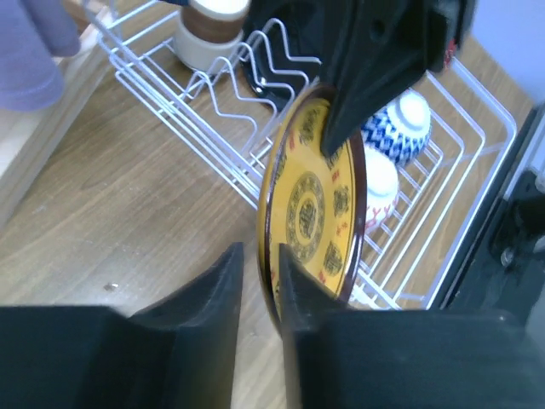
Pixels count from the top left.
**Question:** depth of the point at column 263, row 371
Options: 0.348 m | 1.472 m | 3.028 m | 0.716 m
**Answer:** 0.348 m

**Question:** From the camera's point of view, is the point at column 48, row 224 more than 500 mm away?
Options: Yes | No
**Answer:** No

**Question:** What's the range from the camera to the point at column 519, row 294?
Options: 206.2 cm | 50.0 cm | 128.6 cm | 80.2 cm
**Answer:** 50.0 cm

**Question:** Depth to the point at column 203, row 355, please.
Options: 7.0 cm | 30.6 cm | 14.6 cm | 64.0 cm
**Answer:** 7.0 cm

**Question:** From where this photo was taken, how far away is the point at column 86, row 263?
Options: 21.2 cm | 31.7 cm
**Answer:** 31.7 cm

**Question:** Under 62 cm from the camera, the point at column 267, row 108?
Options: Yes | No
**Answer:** Yes

